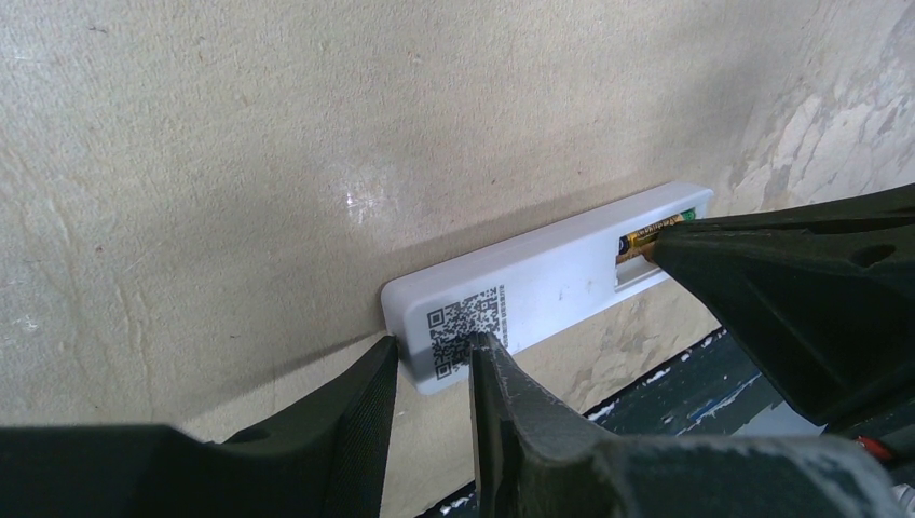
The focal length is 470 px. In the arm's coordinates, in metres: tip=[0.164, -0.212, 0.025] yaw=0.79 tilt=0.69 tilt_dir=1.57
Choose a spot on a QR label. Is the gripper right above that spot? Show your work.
QR label: pixel (475, 315)
Going straight down, the gripper lands at: (439, 339)
Offset right in the picture ≈ 0.011 m
Offset up in the picture ≈ 0.007 m
Picture right, in the arm's axes = (cos(yaw), sin(yaw)) = (cos(0.79), sin(0.79)) = (0.704, 0.710)
Picture up, in the arm's axes = (-sin(yaw), cos(yaw)) = (-0.710, 0.704)
Move = offset right · picture right + offset up · picture up = 0.011 · (0.704, 0.710) + 0.007 · (-0.710, 0.704) = (0.003, 0.013) m
Goal = tip + move = (0.164, -0.212) + (0.003, 0.013) = (0.167, -0.199) m
Length of the move = √(0.003² + 0.013²) = 0.013 m
Lined up (within 0.02 m)? 0.013 < 0.02, so yes
